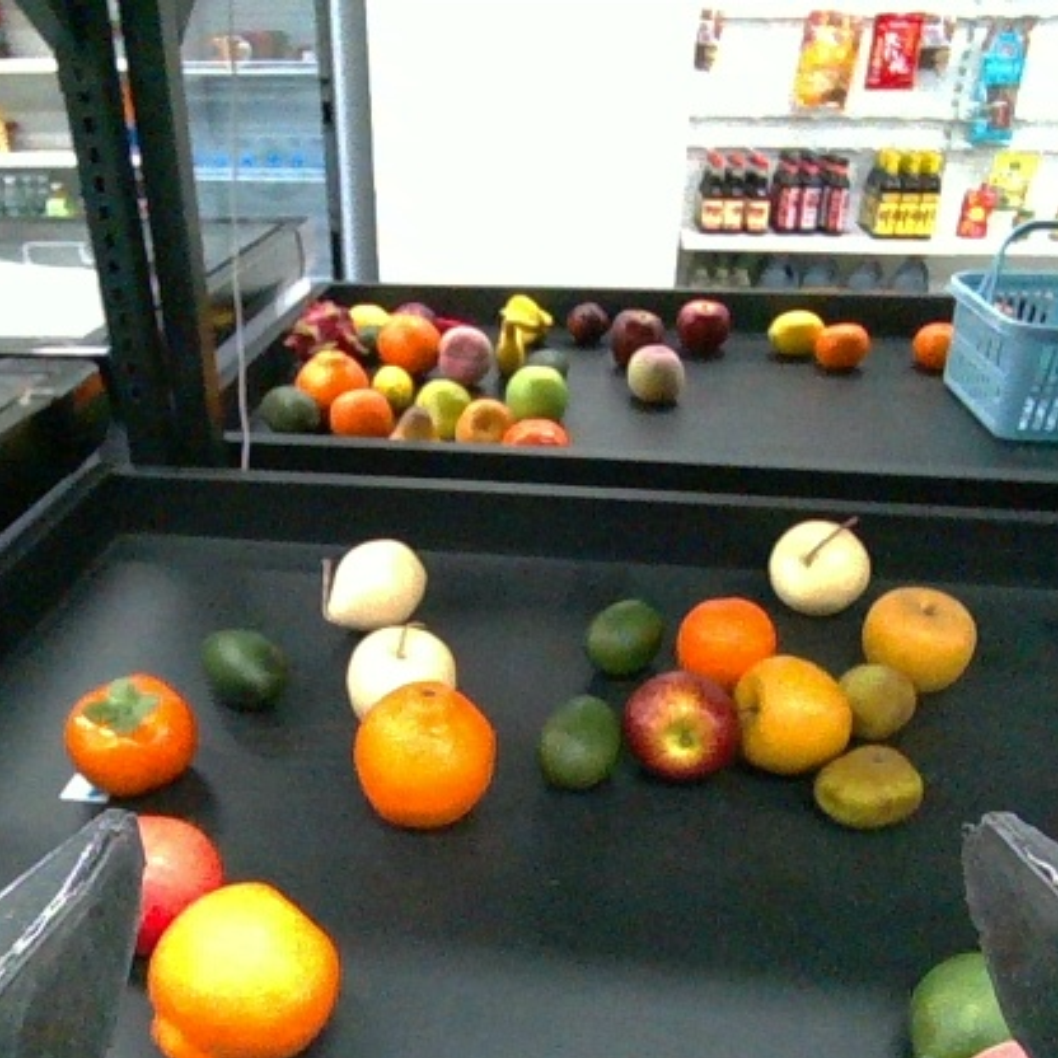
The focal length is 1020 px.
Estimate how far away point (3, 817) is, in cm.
72.1
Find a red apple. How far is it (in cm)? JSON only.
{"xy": [680, 723], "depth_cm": 72.6}
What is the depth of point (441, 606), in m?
0.988
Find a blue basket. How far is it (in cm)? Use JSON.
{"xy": [1054, 344], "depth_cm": 145.9}
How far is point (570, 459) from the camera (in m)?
1.186
